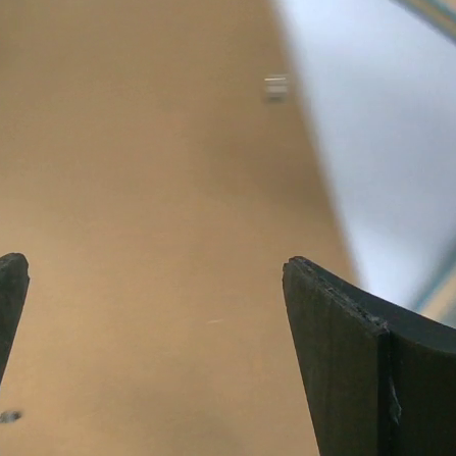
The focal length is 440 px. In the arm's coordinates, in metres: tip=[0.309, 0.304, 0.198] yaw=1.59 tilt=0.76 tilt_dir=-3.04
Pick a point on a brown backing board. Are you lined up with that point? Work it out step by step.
Brown backing board: at (66, 104)
Spot straight below the gripper: (184, 209)
Error right in the image ≈ -0.083 m
Error up in the image ≈ 0.074 m
Image right, in the arm's axes = (cos(yaw), sin(yaw)) = (cos(1.59), sin(1.59)) = (-0.019, 1.000)
Image up, in the arm's axes = (-sin(yaw), cos(yaw)) = (-1.000, -0.019)
Move = error right · image right + error up · image up = -0.083 · (-0.019, 1.000) + 0.074 · (-1.000, -0.019) = (-0.072, -0.084) m
Target = tip + move = (0.309, 0.304) + (-0.072, -0.084) = (0.237, 0.220) m
Length of the move = √((-0.072)² + (-0.084)²) = 0.111 m
Lined up (within 0.02 m)? 0.111 ≥ 0.02, so no
